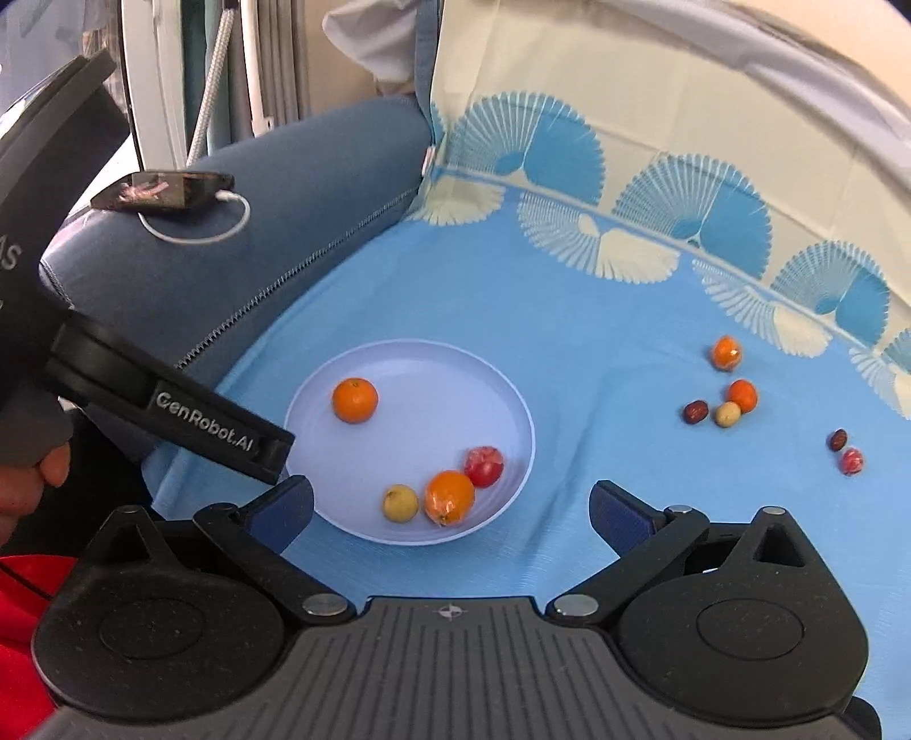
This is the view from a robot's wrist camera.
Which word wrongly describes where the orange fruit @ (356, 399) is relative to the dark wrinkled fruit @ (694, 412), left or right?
right
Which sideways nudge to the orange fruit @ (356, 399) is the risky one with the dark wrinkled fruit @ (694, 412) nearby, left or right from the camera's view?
right
